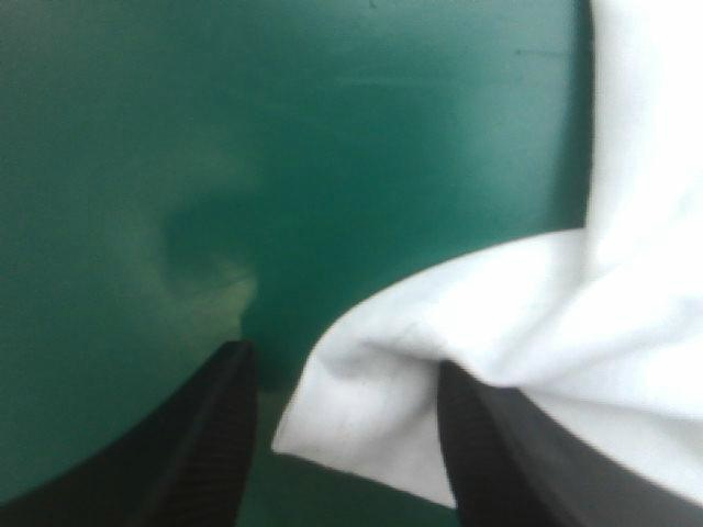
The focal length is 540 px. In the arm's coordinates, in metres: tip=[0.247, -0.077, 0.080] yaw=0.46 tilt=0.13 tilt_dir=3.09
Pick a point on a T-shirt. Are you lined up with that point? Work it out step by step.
T-shirt: at (385, 401)
Going straight down, the gripper lands at: (354, 374)
Error right in the image ~ 0.007 m
Error up in the image ~ -0.007 m
Image right, in the arm's axes = (cos(yaw), sin(yaw)) = (cos(0.46), sin(0.46)) = (0.896, 0.444)
Image up, in the arm's axes = (-sin(yaw), cos(yaw)) = (-0.444, 0.896)
Move = error right * image right + error up * image up = 0.007 * (0.896, 0.444) + (-0.007) * (-0.444, 0.896) = (0.009, -0.003) m
New position = tip + move = (0.247, -0.077) + (0.009, -0.003) = (0.256, -0.080) m
Length of the move = sqrt(0.009**2 + (-0.003)**2) = 0.009 m
Lined up (within 0.02 m)? 0.009 < 0.02, so yes
